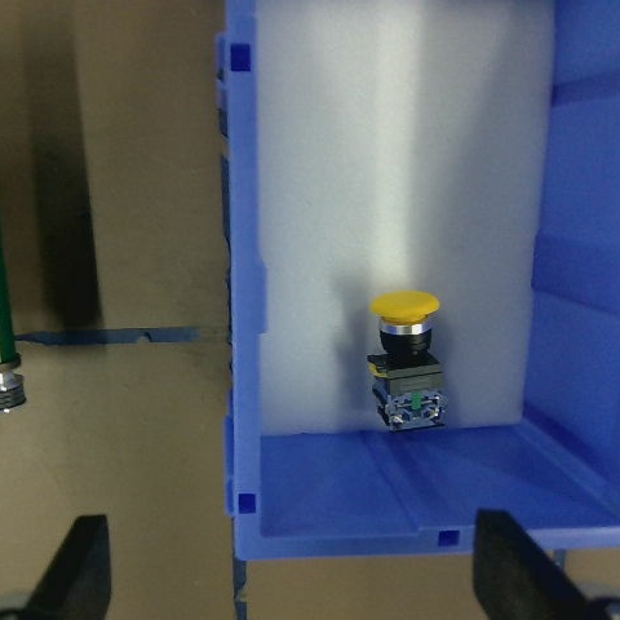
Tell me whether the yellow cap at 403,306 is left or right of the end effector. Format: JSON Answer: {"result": "right"}
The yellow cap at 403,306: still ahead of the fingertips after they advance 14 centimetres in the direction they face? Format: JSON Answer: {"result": true}
